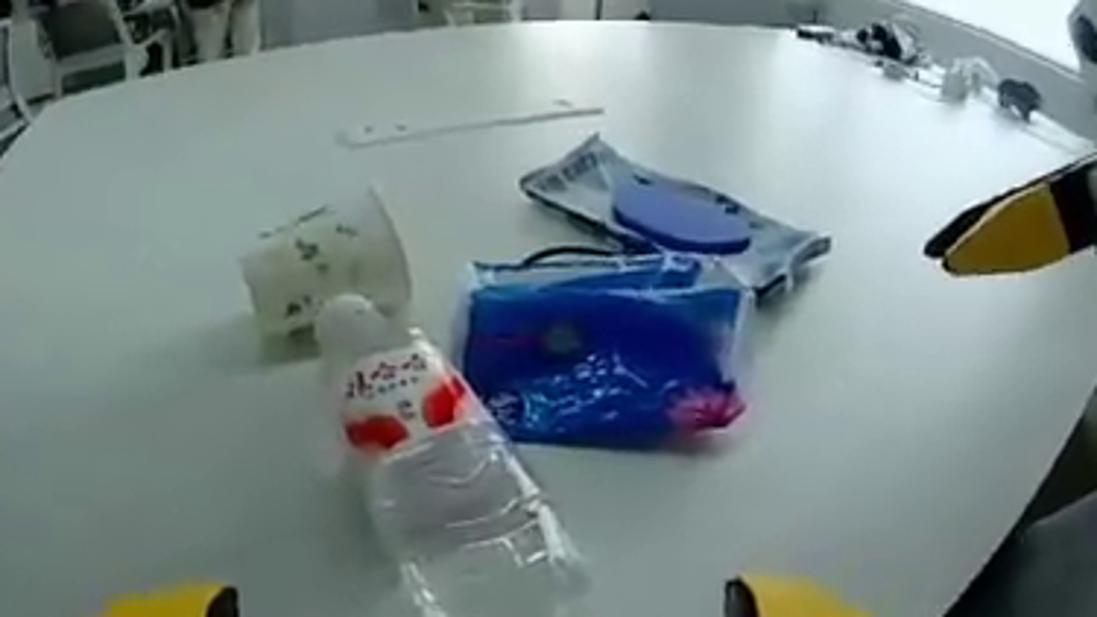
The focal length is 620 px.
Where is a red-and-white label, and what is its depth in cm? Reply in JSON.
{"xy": [399, 396], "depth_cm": 21.6}
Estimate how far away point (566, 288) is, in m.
0.292
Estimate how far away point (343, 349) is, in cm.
25.0
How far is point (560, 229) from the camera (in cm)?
43.2
